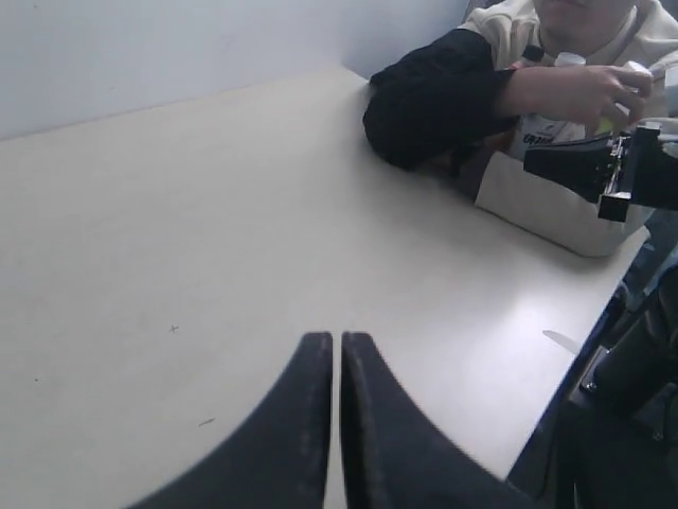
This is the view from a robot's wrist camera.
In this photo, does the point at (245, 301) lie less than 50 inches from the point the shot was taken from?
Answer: yes
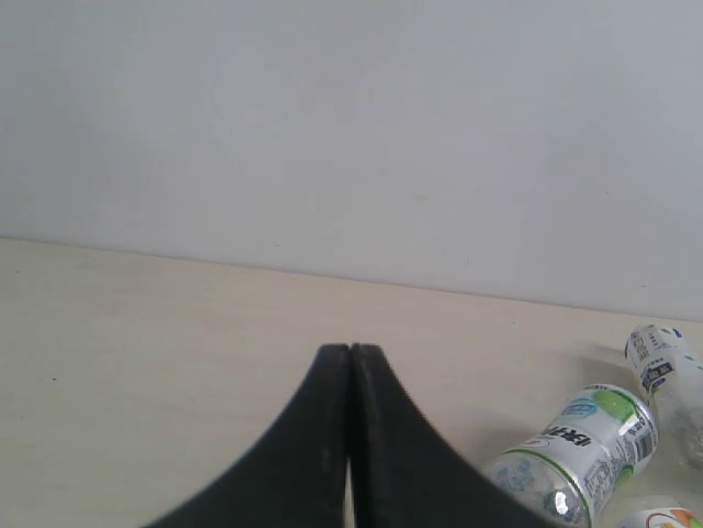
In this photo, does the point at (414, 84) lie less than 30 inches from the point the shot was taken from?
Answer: yes
